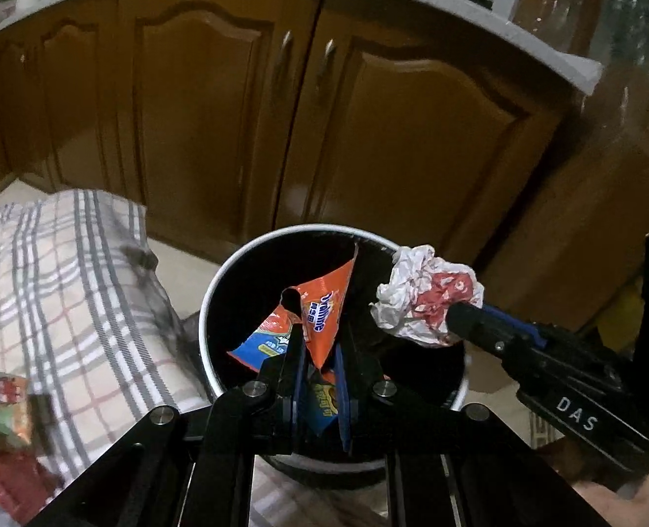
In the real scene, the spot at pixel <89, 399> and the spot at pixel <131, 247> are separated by 16.5 centimetres, point to point.
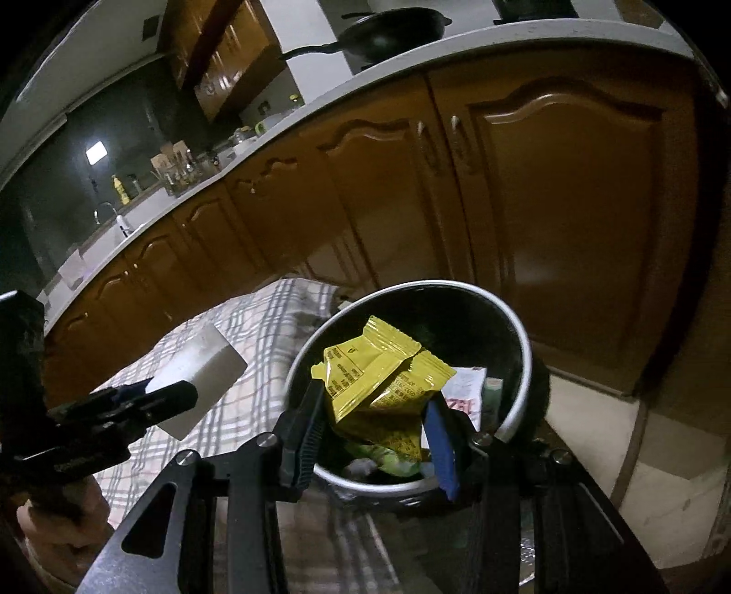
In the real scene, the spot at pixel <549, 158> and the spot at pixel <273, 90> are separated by 179.1 centimetres, point to point.
